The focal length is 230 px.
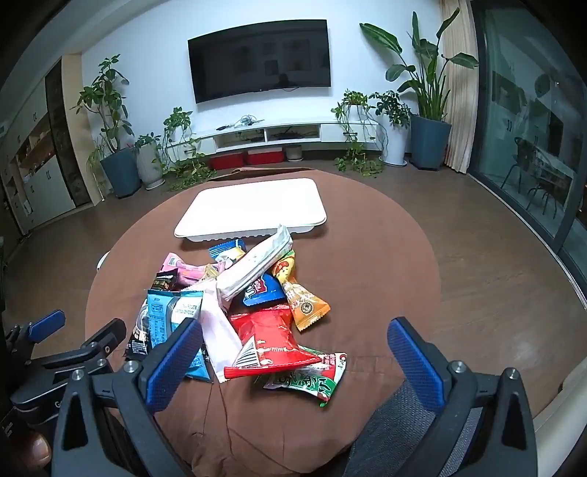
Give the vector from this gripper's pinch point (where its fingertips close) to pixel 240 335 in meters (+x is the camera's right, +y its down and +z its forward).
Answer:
(-0.055, 0.047, 0.085)

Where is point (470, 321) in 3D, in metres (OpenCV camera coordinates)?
(0.730, 0.279, 0.686)

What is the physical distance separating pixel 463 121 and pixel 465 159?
0.43 metres

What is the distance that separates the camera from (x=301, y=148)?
6.417 ft

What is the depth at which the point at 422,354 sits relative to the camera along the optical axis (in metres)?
0.07

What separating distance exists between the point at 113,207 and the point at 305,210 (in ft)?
8.12

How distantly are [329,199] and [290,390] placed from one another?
1.205 feet

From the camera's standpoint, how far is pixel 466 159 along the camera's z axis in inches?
66.97

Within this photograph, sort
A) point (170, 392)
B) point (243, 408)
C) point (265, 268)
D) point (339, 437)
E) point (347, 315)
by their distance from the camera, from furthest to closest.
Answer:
point (265, 268), point (347, 315), point (243, 408), point (339, 437), point (170, 392)

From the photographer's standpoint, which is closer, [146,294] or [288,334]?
[288,334]

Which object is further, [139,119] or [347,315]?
[139,119]

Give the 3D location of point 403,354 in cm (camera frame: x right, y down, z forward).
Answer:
(4.8, 4.4, 8.3)

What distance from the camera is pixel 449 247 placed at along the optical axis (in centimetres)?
101.2

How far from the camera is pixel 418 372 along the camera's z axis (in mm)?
68

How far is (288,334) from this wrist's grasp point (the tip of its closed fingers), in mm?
62

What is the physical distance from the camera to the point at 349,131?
66.59 inches

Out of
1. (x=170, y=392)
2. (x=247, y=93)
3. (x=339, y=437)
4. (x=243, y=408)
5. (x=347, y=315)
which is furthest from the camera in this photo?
(x=247, y=93)

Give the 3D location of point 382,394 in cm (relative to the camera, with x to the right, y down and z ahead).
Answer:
(8.3, 13.1, 16.7)

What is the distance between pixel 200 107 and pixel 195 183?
812 mm

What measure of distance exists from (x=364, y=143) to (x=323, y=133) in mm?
421

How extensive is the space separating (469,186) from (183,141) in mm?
2774

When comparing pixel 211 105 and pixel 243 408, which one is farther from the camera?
pixel 211 105

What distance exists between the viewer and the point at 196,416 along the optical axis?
0.522ft

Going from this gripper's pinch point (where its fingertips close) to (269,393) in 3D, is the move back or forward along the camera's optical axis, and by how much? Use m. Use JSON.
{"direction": "forward", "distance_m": 0.051}

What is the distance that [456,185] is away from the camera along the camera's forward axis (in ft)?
5.29

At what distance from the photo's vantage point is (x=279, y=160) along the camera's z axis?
2.00 m

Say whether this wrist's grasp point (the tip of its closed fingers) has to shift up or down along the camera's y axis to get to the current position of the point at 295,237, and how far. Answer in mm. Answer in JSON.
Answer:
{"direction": "up", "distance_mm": 62}
